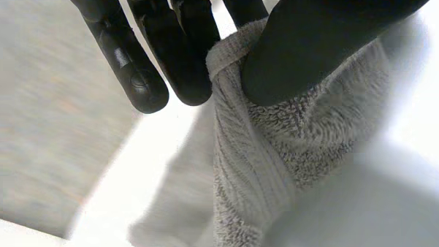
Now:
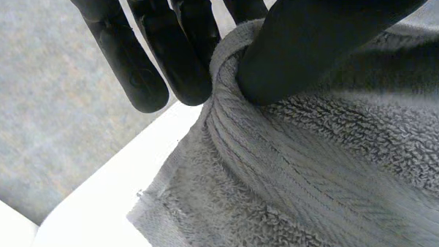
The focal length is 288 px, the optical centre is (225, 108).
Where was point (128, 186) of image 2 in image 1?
[142, 175]
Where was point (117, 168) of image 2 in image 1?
[126, 162]
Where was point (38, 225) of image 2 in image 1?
[63, 238]
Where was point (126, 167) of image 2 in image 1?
[134, 159]
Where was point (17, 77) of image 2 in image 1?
out of view
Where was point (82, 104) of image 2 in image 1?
[72, 108]
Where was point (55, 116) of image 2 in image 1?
[48, 127]
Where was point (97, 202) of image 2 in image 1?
[115, 199]
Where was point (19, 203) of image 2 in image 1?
[38, 222]
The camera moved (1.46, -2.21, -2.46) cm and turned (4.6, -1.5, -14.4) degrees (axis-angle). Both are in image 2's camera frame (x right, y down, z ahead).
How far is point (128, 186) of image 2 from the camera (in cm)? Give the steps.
Match in image 1: (142, 175)
Lens distortion: small
Corrected for the turn = (142, 175) rotated by (-4.6, 1.5, 14.4) degrees = (131, 177)
Parallax in y = 177 - 186 = -9 px, too small to triangulate
Depth ~ 49.1 cm
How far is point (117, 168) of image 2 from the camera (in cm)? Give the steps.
Match in image 1: (126, 162)
Lens distortion: small
Corrected for the turn = (126, 162) rotated by (-4.6, 1.5, 14.4) degrees = (120, 160)
Parallax in y = 160 - 168 = -8 px, too small to triangulate
Depth ~ 59.5 cm
